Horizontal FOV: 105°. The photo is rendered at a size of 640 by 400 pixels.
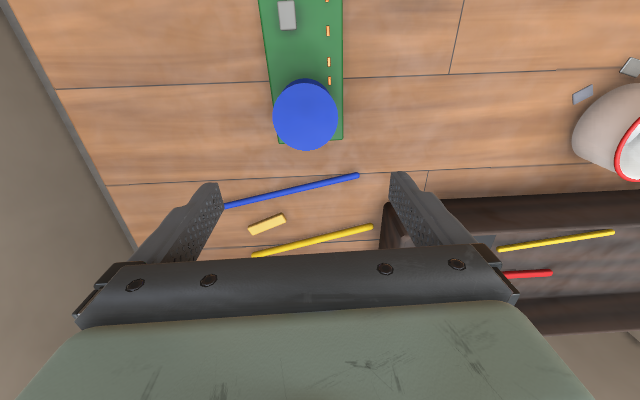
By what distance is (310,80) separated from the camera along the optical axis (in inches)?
10.98

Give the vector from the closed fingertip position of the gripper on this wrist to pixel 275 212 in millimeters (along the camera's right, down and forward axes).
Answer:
(-63, 27, 235)

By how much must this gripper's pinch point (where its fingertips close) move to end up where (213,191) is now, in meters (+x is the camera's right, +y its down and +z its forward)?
(-0.056, 0.001, -0.013)

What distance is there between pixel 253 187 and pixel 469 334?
1.152ft

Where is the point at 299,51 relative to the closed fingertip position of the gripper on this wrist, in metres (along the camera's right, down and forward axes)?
(-0.014, -0.164, 0.119)

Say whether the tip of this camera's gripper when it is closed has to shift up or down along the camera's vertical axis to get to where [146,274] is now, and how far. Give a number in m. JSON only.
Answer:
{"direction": "down", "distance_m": 0.029}

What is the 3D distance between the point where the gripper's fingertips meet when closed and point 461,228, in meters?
0.093

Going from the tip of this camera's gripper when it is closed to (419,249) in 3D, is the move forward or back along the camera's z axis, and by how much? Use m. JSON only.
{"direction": "back", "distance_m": 0.087}

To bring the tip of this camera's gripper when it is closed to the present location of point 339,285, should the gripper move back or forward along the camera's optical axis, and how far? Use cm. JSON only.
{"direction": "back", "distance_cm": 9.7}

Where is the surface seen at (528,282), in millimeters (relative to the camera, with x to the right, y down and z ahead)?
(422, 167, 498)

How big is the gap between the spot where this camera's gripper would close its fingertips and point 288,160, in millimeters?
201

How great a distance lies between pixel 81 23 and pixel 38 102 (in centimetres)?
104.1

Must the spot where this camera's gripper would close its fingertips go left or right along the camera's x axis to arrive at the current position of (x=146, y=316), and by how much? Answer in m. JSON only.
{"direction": "left", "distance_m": 0.034}

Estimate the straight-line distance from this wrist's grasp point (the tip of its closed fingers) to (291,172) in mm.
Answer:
206

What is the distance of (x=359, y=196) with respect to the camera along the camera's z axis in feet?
1.281

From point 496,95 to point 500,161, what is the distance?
0.101 meters

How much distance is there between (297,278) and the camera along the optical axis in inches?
2.72

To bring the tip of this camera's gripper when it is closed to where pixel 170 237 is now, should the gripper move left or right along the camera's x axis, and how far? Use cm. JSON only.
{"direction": "left", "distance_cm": 5.7}

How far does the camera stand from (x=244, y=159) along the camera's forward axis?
1.151 feet

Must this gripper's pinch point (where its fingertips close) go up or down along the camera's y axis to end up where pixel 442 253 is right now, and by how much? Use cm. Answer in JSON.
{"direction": "down", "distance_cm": 2.3}
